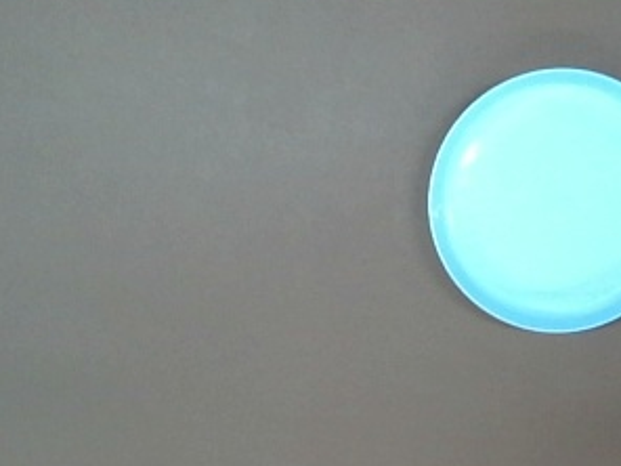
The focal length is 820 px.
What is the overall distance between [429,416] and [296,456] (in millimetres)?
112

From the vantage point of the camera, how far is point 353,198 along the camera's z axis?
62.3 centimetres

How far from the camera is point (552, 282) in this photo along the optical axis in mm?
582

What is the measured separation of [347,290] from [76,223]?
0.22 metres

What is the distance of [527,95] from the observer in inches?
22.68

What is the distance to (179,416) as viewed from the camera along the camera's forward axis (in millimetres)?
668

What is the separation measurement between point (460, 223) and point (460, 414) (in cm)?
14.8

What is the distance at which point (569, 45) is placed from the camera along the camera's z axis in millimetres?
578

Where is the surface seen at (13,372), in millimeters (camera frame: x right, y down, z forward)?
(-238, 115, 701)

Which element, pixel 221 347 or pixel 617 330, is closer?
pixel 617 330

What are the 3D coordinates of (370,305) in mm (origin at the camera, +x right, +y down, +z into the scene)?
(46, 55, 624)

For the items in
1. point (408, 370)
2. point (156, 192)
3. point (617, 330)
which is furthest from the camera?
point (156, 192)

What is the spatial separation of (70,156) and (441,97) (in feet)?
0.95

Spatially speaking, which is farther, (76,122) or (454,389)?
(76,122)

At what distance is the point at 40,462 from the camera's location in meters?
0.70

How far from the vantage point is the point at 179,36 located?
0.65 m

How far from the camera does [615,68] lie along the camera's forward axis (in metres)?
0.57

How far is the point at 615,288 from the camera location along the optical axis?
56.6 centimetres

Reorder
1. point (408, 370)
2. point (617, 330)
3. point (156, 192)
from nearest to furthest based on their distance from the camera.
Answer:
point (617, 330) → point (408, 370) → point (156, 192)

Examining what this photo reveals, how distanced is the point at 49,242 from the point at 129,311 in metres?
0.08

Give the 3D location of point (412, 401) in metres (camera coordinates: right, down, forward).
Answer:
(0.078, 0.130, 0.620)

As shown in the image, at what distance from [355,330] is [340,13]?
0.23 m

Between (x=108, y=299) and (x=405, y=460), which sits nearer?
(x=405, y=460)
